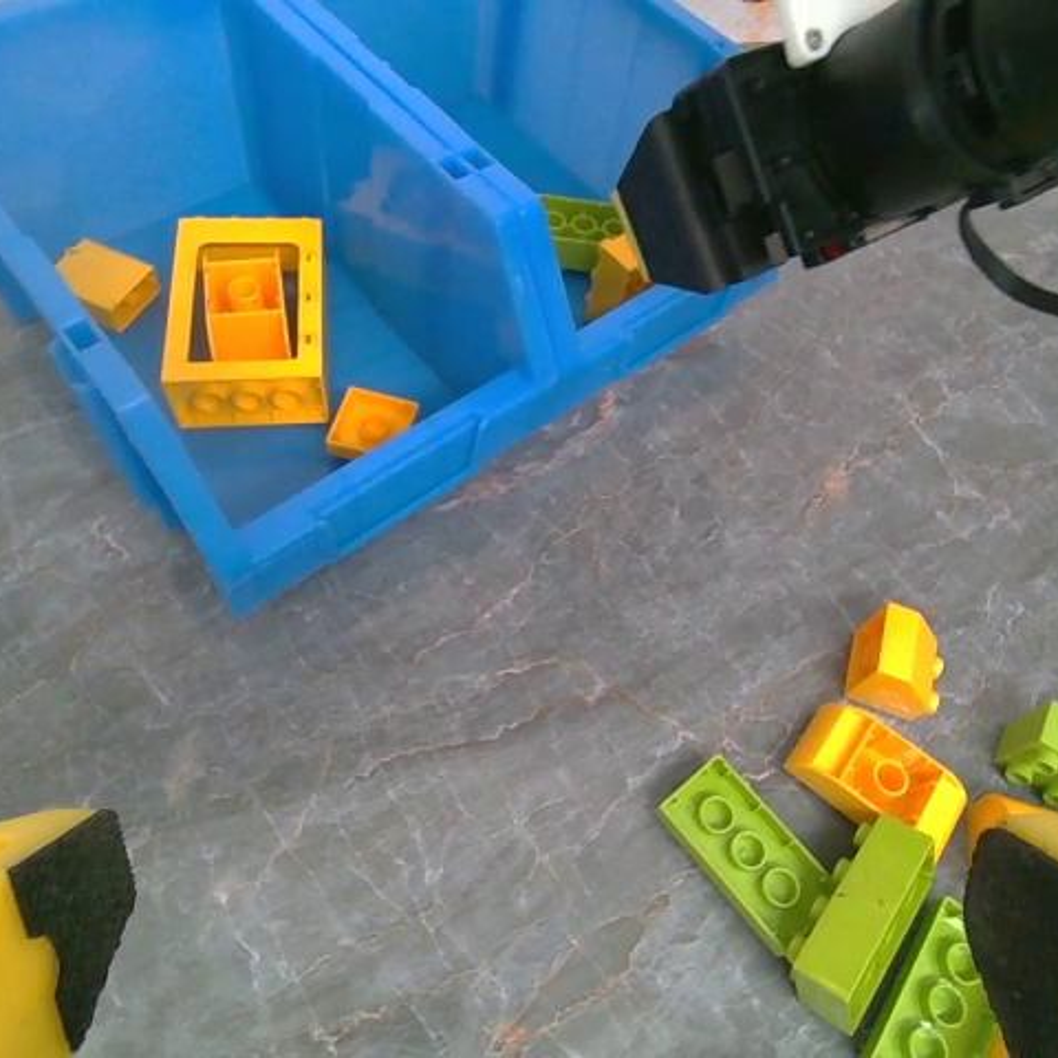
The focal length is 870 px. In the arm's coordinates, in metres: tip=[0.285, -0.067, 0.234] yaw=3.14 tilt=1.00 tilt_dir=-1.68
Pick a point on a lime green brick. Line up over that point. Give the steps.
Lime green brick: at (1056, 750)
Where the gripper would land: (448, 985)
Error right in the image ≈ 0.220 m
Error up in the image ≈ 0.076 m
Image right, in the arm's axes = (cos(yaw), sin(yaw)) = (cos(3.14), sin(3.14)) = (-1.000, 0.002)
Image up, in the arm's axes = (-sin(yaw), cos(yaw)) = (-0.002, -1.000)
Move = error right × image right + error up × image up = 0.220 × (-1.000, 0.002) + 0.076 × (-0.002, -1.000) = (-0.220, -0.076) m
Target = tip + move = (0.285, -0.067) + (-0.220, -0.076) = (0.065, -0.143) m
Distance to move = √((-0.220)² + (-0.076)²) = 0.233 m
Lined up before moving (within 0.02 m)? 0.233 ≥ 0.02, so no
